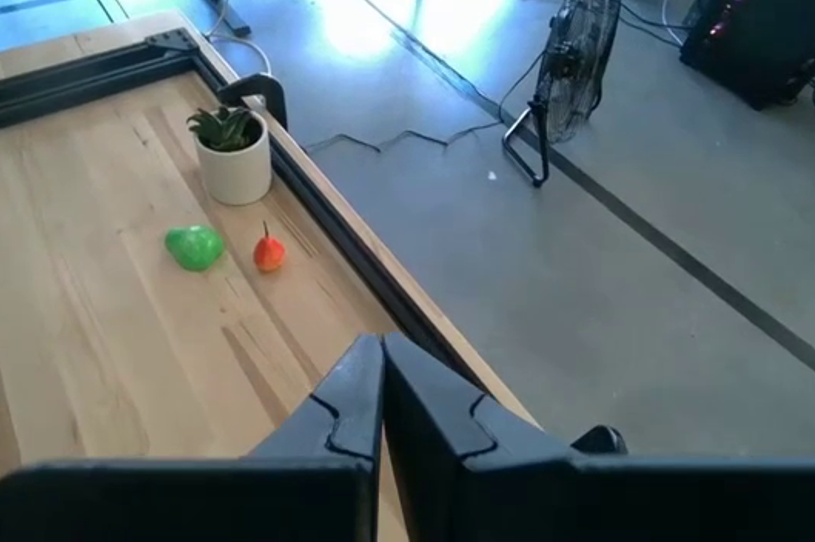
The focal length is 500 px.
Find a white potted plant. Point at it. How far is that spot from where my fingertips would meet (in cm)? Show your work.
Where the fingertips would meet: pixel (387, 351), depth ≈ 10.9 cm
White potted plant: pixel (228, 131), depth ≈ 50.4 cm
Ahead = object depth - fingertip depth = 50.4 - 10.9 = 39.5 cm
Right of the fingertips ≈ -12.2 cm
Down from the fingertips ≈ -15.5 cm
Distance = √(ahead² + right² + down²) = √(39.5² + (-12.2)² + (-15.5)²) = 44.2 cm
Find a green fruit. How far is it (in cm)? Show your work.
Position in the image: (194, 242)
Opposite edges: (165, 247), (224, 247)
Span in the image = 224 - 165 = 59 px
Physical span ≈ 5.8 cm
Distance = focal length × physical span / span in the image = 500 × 5.8 / 59 = 49.2 cm
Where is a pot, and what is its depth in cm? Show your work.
Position in the image: (234, 171)
Opposite edges: (201, 167), (269, 153)
Span in the image = √((269 - 201)² + (167 - 153)²) = 69 px
Physical span ≈ 7.2 cm
Distance = focal length × physical span / span in the image = 500 × 7.2 / 69 = 52.2 cm
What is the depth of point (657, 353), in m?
1.435
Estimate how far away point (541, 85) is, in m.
1.643
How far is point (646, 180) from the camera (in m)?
1.875
